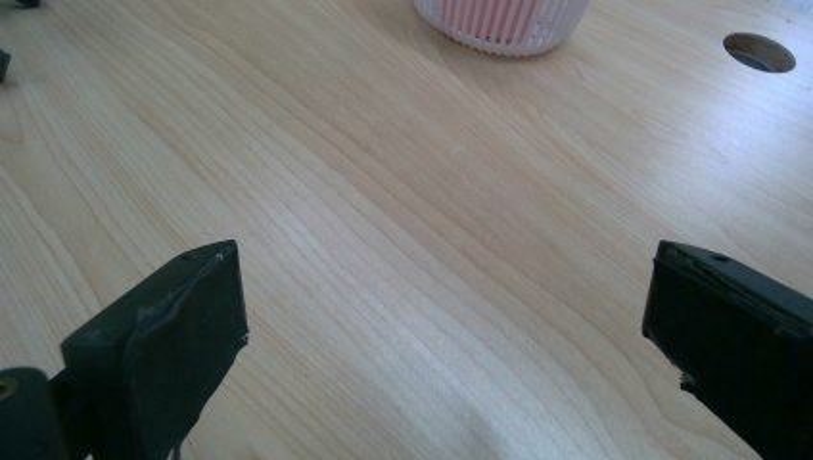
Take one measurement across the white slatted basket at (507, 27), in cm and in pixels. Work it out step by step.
True span ≈ 9.1 cm
Edges: (436, 27), (574, 27)
Span in pixels = 574 - 436 = 138 px
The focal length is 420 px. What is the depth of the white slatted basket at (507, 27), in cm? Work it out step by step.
Distance = focal length × true span / span in pixels = 420 × 9.1 / 138 = 27.7 cm
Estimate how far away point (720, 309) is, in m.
0.071
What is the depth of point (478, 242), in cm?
20.3
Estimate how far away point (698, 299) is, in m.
0.075
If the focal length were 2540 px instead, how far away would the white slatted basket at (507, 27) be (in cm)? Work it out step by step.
Distance = focal length × true span / span in pixels = 2540 × 9.1 / 138 = 167.5 cm
